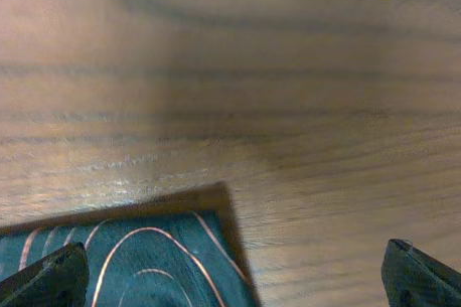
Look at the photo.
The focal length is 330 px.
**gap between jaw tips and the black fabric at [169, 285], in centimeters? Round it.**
approximately 6 cm

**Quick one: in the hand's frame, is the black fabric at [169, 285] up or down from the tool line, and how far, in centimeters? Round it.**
down by 4 cm

